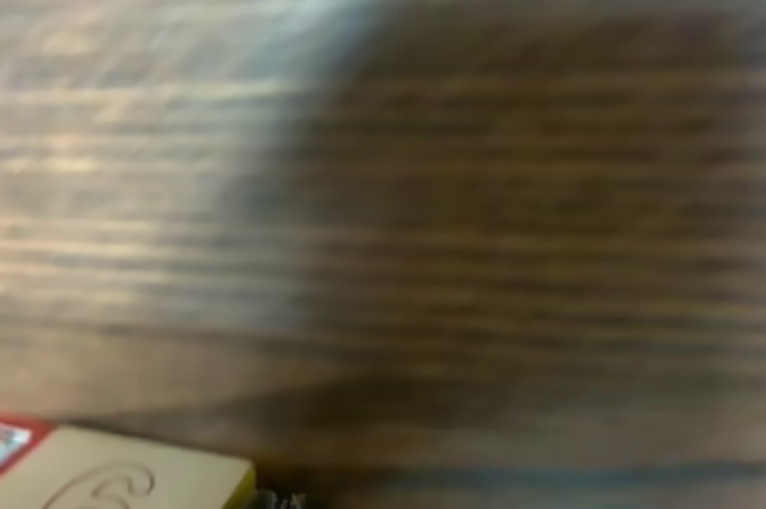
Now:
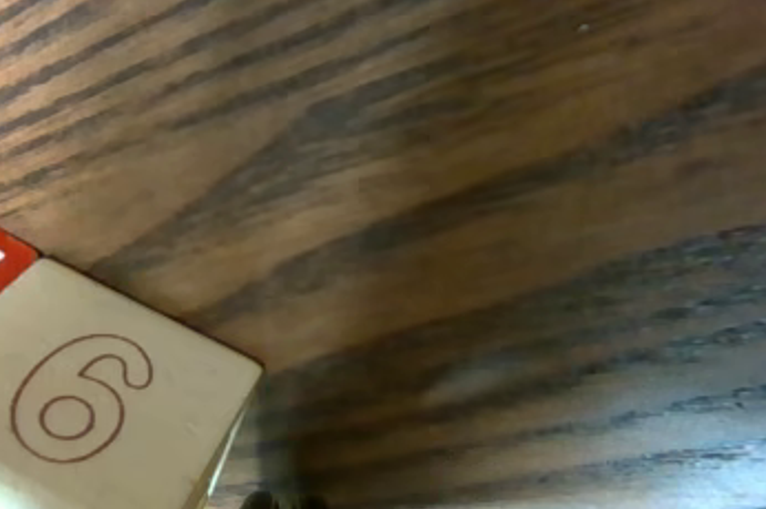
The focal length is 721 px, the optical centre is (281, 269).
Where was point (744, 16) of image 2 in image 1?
[688, 435]
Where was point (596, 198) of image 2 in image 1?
[558, 507]
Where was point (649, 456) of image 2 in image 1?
out of view
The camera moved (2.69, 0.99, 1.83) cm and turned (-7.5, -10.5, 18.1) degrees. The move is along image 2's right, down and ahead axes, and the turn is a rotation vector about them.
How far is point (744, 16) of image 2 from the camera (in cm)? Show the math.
Same point in image 1: (688, 435)
Lens distortion: small
With the camera's turn undone = (688, 435) rotated by (7.5, 10.5, -18.1) degrees = (899, 182)
Parallax in y = 182 - 16 = 166 px
Pixels from centre = 182 - 269 = -87 px
Depth = (focal length * move down - pixels from centre * move ahead) / parallax = (721 * 0.99 - (-87) * 1.83) / 166 = (713.79 - (-159.21)) / 166 = 873 / 166 = 5.3 cm
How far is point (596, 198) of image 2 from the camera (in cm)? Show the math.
Same point in image 1: (558, 507)
Lens distortion: small
With the camera's turn undone = (558, 507) rotated by (7.5, 10.5, -18.1) degrees = (763, 301)
Parallax in x = 763 - 596 = 167 px
Pixels from centre = 763 - 281 = 482 px
Depth = (focal length * move right - pixels from centre * move ahead) / parallax = (721 * 2.69 - 482 * 1.83) / 167 = (1939.49 - 882.06) / 167 = 1057.43 / 167 = 6.3 cm
